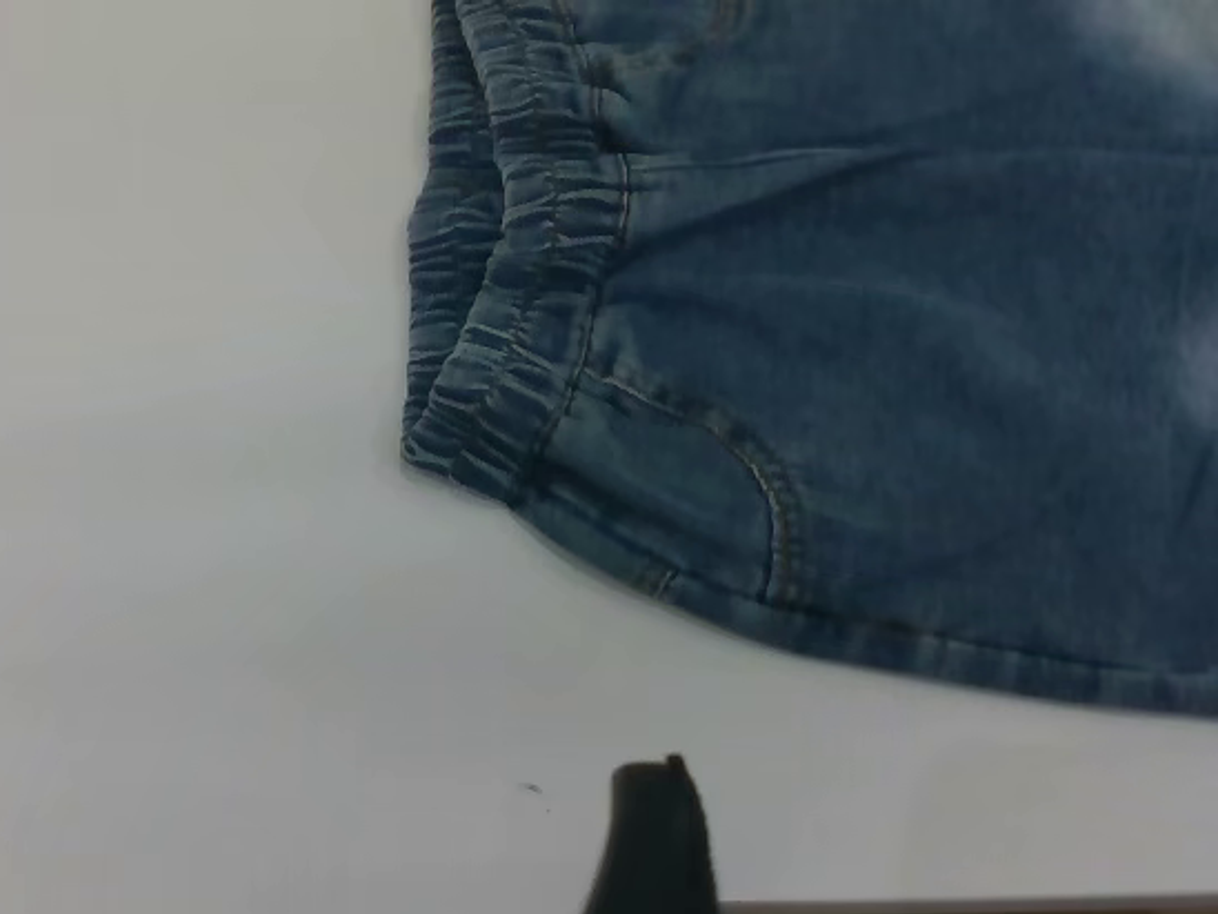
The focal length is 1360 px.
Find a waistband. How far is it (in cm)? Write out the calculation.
Position in the image: (523, 205)
Edge pixels: (410, 238), (609, 260)
Apparent size = sqrt((609 - 410)^2 + (260 - 238)^2) = 200 px
True size: about 7.4 cm
Distance from the camera = focal length * true size / apparent size = 1360 * 7.4 / 200 = 50.3 cm
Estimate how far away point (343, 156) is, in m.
0.53
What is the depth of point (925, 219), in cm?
49.2
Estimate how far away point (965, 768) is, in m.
0.40
